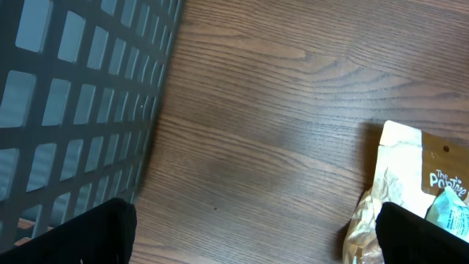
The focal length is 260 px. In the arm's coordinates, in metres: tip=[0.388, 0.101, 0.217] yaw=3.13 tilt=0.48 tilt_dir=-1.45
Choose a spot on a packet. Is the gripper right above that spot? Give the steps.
Packet: at (424, 164)
Where the gripper would land: (264, 153)
Error right in the image ≈ 0.164 m
Error up in the image ≈ -0.004 m
Image right, in the arm's axes = (cos(yaw), sin(yaw)) = (cos(3.13), sin(3.13)) = (-1.000, 0.012)
Image up, in the arm's axes = (-sin(yaw), cos(yaw)) = (-0.012, -1.000)
Move = error right × image right + error up × image up = 0.164 × (-1.000, 0.012) + (-0.004) × (-0.012, -1.000) = (-0.164, 0.006) m
Goal = tip + move = (0.388, 0.101) + (-0.164, 0.006) = (0.224, 0.107) m
Length of the move = √((-0.164)² + 0.006²) = 0.164 m
Lined up (within 0.02 m)? 0.164 ≥ 0.02, so no
